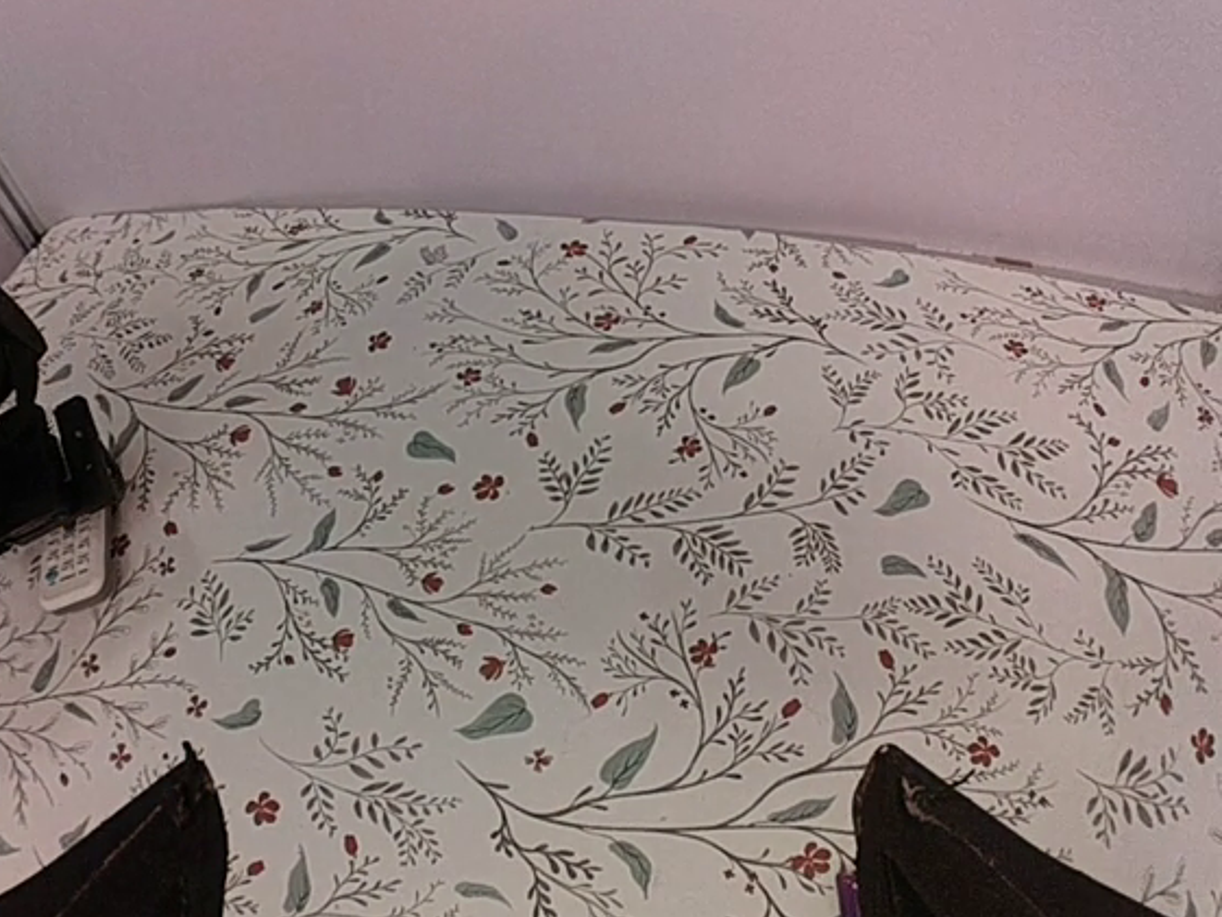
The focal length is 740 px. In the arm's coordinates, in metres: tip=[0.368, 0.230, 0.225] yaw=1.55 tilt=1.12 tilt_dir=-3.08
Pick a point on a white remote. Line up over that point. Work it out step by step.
White remote: at (72, 571)
Spot straight below the gripper: (625, 883)
Offset right in the picture ≈ -0.302 m
Offset up in the picture ≈ 0.152 m
Picture right, in the arm's axes = (cos(yaw), sin(yaw)) = (cos(1.55), sin(1.55)) = (0.021, 1.000)
Picture up, in the arm's axes = (-sin(yaw), cos(yaw)) = (-1.000, 0.021)
Move = offset right × picture right + offset up × picture up = -0.302 × (0.021, 1.000) + 0.152 × (-1.000, 0.021) = (-0.158, -0.299) m
Target = tip + move = (0.368, 0.230) + (-0.158, -0.299) = (0.210, -0.069) m
Length of the move = √((-0.158)² + (-0.299)²) = 0.338 m
Lined up to begin with (within 0.02 m)? 0.338 ≥ 0.02, so no
